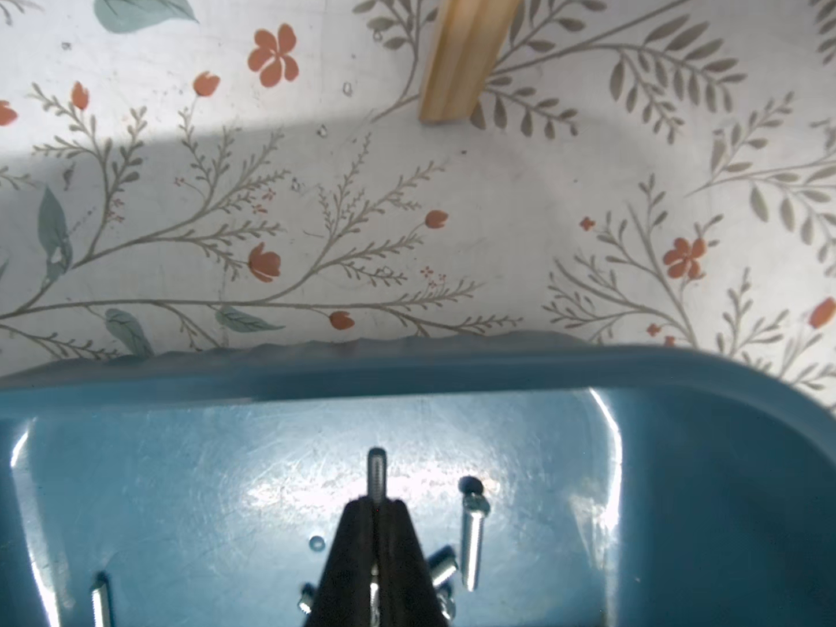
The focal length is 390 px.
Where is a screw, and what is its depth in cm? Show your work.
Location: (475, 507)
Opposite edges: (473, 590), (476, 493)
Size in pixels = sqrt((476 - 473)**2 + (590 - 493)**2) = 97 px
Physical size ~ 3.5 cm
Depth = focal length * physical size / size in pixels = 390 * 3.5 / 97 = 14.1 cm
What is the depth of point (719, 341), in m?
0.129
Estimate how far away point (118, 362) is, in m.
0.141
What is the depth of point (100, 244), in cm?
13.7
